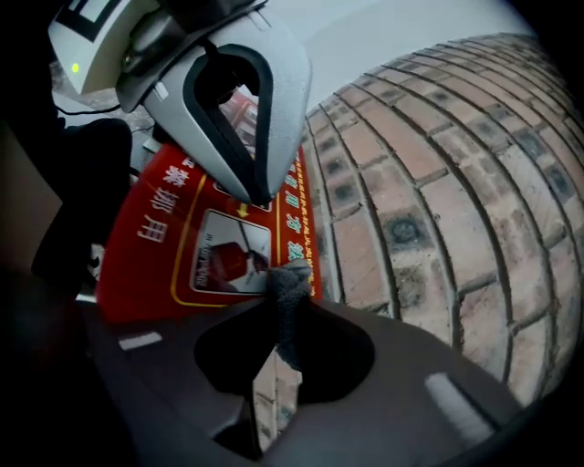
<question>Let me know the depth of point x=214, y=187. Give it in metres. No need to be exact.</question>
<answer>That's 0.11 m.</answer>
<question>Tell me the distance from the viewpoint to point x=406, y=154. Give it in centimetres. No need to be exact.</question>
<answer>14 cm or so.</answer>
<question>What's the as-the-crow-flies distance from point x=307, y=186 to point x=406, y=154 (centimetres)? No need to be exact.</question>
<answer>Straight line: 16 cm.</answer>
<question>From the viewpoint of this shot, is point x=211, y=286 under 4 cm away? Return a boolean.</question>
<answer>False</answer>
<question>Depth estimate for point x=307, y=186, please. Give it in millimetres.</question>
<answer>Roughly 223 mm.</answer>
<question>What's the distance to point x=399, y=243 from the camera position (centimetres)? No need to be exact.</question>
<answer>The camera is 13 cm from point x=399, y=243.</answer>
